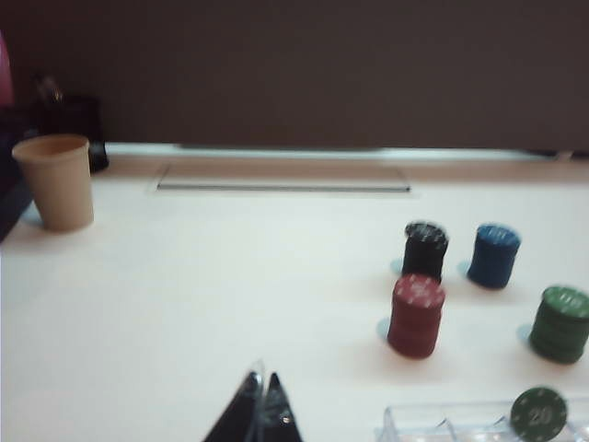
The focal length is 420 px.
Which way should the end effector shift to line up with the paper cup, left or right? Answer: left
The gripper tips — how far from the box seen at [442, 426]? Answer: roughly 0.239 m
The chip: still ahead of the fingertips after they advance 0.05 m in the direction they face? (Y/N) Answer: Y
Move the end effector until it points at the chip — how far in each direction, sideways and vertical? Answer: 0.161 m to the right, 0.162 m down
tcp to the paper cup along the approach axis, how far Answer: roughly 0.351 m
